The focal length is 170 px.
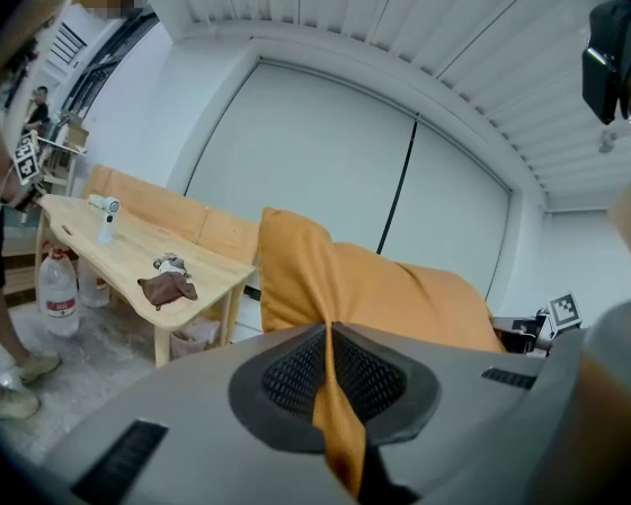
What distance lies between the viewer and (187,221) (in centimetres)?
100.2

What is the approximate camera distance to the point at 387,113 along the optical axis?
1.235 metres

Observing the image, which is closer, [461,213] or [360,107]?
[360,107]

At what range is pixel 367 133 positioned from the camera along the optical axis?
1.250 metres

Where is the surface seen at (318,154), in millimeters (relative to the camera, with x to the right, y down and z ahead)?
(16, -790, 1249)

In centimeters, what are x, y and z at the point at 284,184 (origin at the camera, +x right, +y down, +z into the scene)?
(-24.7, -53.1, 125.7)

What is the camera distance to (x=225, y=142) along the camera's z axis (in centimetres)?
118.6

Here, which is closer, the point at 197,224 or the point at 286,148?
the point at 197,224

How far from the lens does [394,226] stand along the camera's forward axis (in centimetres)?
134.2

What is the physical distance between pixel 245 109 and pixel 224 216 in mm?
1027

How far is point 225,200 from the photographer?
1.239 meters

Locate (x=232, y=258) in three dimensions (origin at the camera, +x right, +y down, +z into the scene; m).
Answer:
(-0.541, 0.045, 1.059)

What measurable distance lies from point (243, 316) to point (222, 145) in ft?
4.502

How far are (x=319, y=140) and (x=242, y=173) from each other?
0.682m

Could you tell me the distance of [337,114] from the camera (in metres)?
1.218

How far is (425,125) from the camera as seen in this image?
1.258 meters

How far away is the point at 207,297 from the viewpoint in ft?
1.653

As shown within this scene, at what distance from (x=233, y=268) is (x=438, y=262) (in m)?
1.685

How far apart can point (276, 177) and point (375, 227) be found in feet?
2.942

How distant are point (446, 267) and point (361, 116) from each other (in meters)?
1.650
